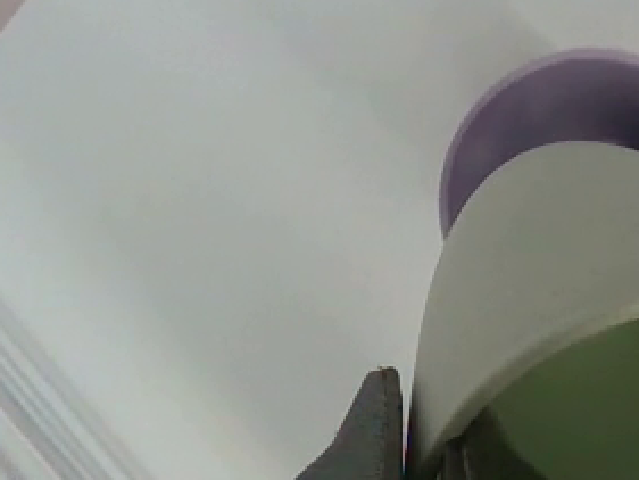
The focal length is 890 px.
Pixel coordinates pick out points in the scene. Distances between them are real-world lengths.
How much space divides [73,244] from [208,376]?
0.10m

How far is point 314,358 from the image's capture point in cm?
45.4

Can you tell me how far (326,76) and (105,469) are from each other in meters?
0.25

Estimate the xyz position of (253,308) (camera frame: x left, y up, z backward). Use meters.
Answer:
(0.033, -0.036, -0.466)

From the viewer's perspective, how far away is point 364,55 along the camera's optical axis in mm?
439

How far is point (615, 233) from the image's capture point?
12.8cm

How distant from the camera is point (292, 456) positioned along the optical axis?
46.1 cm

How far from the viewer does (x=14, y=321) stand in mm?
522

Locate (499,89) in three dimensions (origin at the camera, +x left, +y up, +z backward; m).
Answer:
(-0.053, 0.044, -0.260)

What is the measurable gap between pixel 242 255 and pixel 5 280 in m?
0.15

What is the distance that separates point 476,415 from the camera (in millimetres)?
116

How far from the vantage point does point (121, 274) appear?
49.5cm

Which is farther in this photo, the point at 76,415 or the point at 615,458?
the point at 76,415

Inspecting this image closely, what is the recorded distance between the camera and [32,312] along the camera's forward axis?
1.696ft

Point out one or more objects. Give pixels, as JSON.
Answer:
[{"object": "lavender cup", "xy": [590, 130]}]

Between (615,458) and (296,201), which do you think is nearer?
(615,458)

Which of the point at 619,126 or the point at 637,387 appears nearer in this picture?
the point at 637,387
